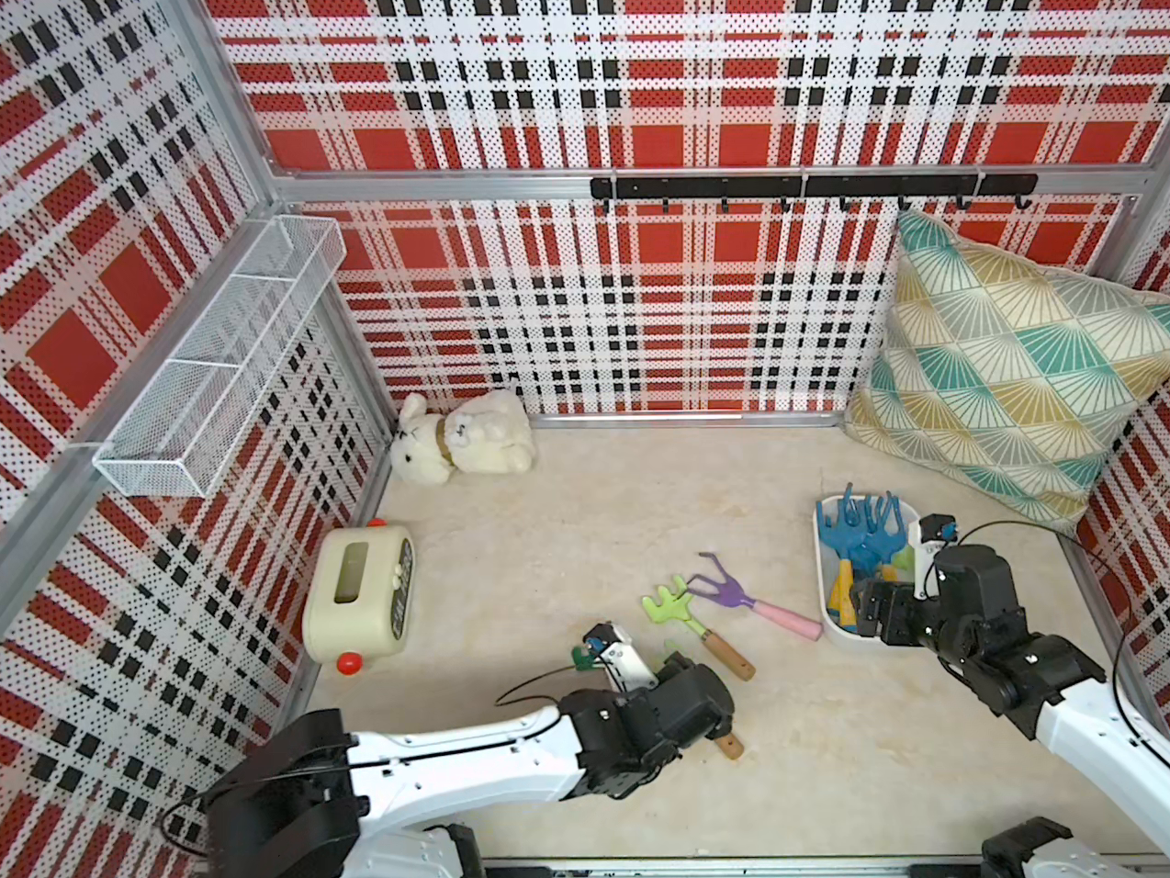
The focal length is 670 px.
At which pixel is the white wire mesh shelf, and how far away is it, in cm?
(176, 437), 69.9 cm
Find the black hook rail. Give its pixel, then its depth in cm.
(961, 185), 90.6 cm
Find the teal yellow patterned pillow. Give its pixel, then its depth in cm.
(1002, 378), 93.6 cm
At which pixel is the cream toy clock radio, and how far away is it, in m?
(359, 590), 0.900 m
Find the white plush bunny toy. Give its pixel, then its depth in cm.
(491, 432), 106.7 cm
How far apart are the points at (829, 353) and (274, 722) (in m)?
1.038
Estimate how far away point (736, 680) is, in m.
0.918
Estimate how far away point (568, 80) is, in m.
0.831
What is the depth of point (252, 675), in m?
0.888
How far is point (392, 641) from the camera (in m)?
0.908
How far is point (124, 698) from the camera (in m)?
0.684
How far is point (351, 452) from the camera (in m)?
1.176
